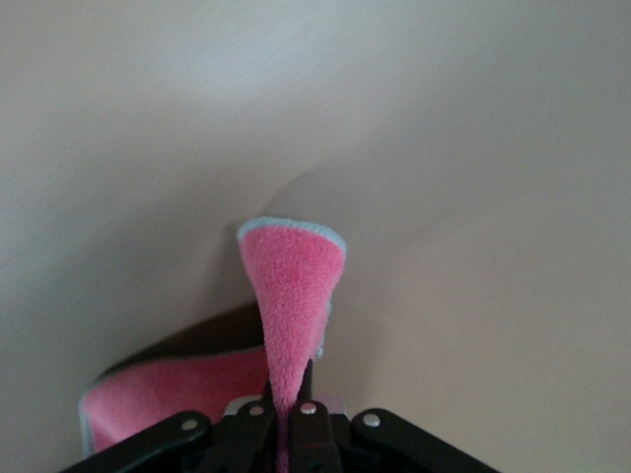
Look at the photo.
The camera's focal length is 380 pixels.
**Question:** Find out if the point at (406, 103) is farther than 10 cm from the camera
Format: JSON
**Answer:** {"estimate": true}

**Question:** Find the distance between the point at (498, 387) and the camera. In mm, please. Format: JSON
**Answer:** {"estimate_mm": 278}

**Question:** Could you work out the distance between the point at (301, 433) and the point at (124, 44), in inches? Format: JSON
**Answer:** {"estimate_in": 6.6}

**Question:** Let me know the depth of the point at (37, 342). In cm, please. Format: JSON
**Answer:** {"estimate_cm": 19.7}

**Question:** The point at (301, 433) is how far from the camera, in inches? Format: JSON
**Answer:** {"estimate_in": 4.1}

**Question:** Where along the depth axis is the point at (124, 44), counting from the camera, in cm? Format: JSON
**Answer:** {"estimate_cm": 16.3}

